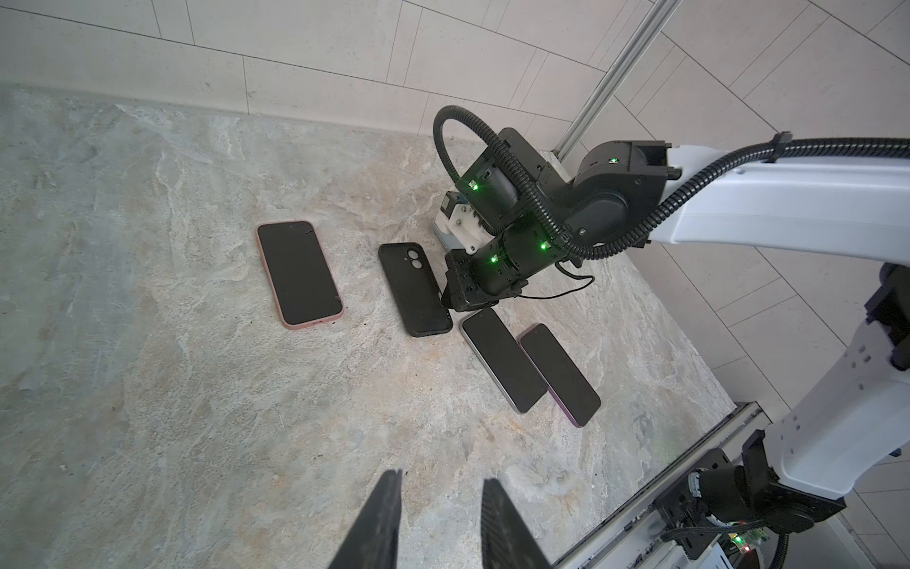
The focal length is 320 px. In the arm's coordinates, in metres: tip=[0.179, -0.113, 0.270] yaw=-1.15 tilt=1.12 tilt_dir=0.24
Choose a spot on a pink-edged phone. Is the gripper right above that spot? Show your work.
Pink-edged phone: pixel (298, 272)
Where the gripper would land: (332, 530)
Gap right in the picture ≈ -0.090 m
Gap up in the picture ≈ 0.255 m
Picture right, in the arm's axes = (cos(yaw), sin(yaw)) = (cos(-1.15), sin(-1.15)) = (0.408, -0.913)
Picture up, in the arm's axes = (-sin(yaw), cos(yaw)) = (0.913, 0.408)
Move = gap right · picture right + gap up · picture up = -0.090 · (0.408, -0.913) + 0.255 · (0.913, 0.408) = (0.196, 0.186) m
Goal = tip + move = (0.179, -0.113) + (0.196, 0.186) = (0.375, 0.073) m
Distance to move = √(0.196² + 0.186²) = 0.270 m
Lined up (within 0.02 m)? 0.270 ≥ 0.02, so no
